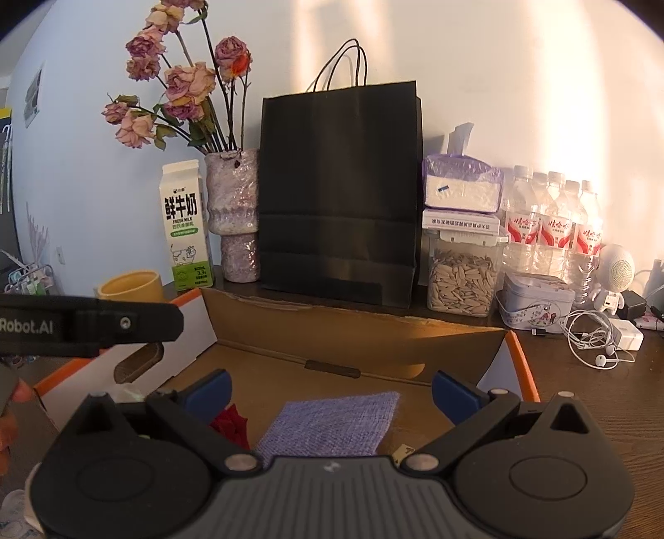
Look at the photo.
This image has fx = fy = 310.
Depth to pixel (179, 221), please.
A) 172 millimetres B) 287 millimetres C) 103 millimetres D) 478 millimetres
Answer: D
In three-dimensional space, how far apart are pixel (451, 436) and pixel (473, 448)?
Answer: 7 millimetres
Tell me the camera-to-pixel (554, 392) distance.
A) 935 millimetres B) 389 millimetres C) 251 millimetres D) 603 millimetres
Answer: C
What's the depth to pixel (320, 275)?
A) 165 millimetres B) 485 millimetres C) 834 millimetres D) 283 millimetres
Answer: B
